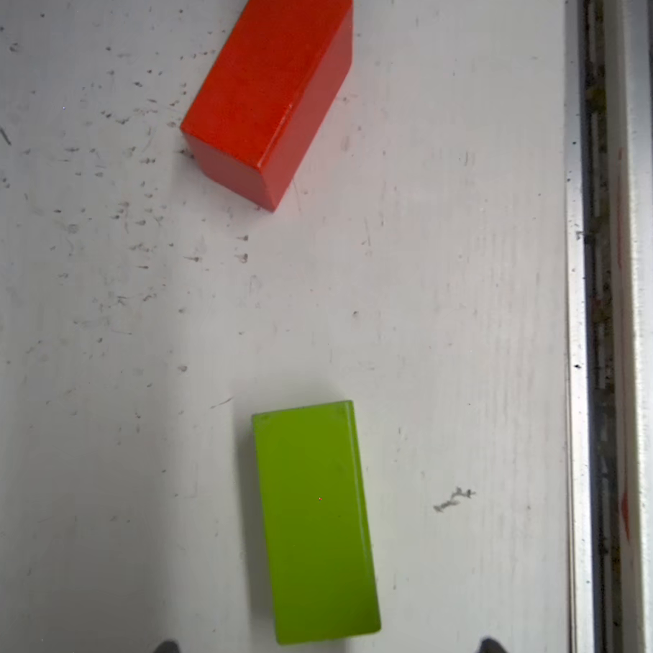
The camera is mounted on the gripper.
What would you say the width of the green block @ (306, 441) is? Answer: 2.9 cm
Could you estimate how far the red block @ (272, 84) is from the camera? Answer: 14.8 cm
